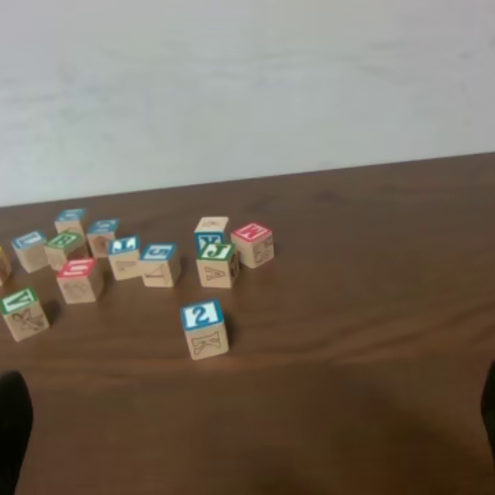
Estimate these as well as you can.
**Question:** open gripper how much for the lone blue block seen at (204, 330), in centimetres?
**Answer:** My estimate is 3.0cm.

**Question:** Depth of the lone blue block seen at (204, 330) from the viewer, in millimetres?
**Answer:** It's roughly 325mm from the lens.

